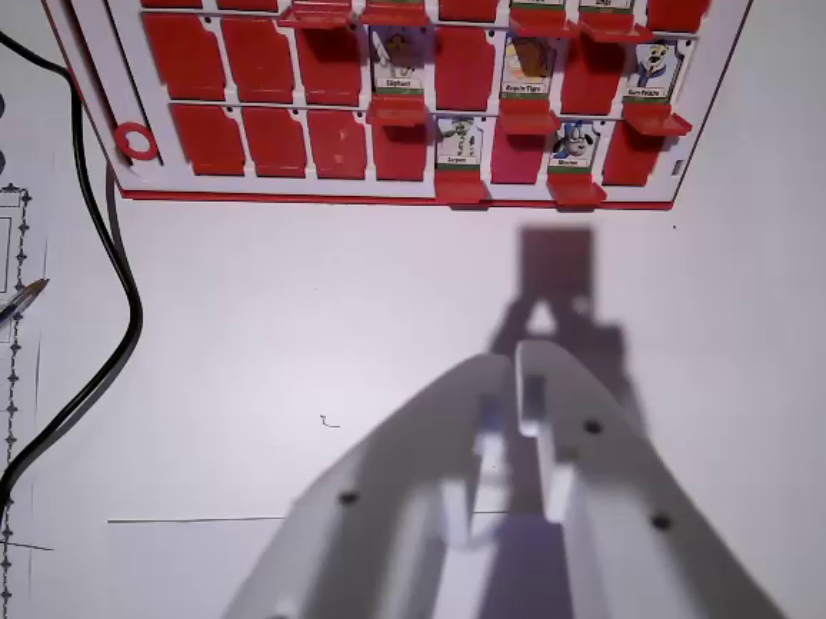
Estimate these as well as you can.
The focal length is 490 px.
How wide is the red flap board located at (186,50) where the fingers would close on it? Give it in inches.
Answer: approximately 1.1in
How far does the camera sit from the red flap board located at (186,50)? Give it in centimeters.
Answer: approximately 22.1cm
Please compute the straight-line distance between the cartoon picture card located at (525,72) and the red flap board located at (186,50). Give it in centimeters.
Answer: approximately 15.4cm
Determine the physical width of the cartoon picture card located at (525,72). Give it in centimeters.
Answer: approximately 2.3cm
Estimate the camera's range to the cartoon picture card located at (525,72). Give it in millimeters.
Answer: approximately 240mm
